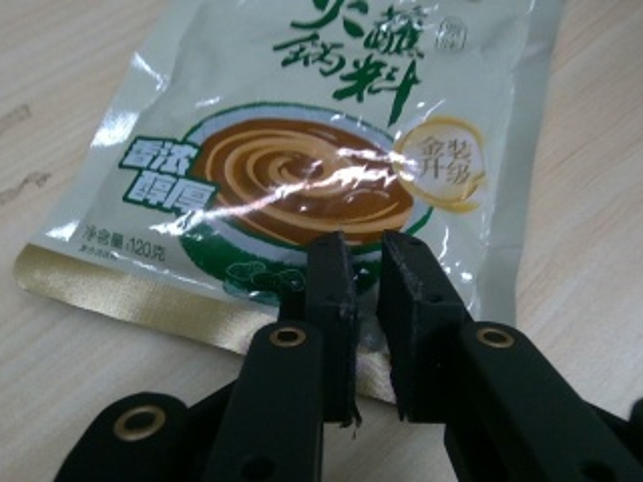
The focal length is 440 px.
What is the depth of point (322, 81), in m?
0.129
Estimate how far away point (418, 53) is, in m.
0.137
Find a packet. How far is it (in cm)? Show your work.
Position in the image: (314, 117)
Endpoints: (93, 141), (524, 207)
Size in pixels = sqrt((524 - 93)^2 + (207 - 141)^2) = 436 px
Physical size: about 13.4 cm
Distance = focal length * physical size / size in pixels = 440 * 13.4 / 436 = 13.5 cm
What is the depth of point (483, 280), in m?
0.118
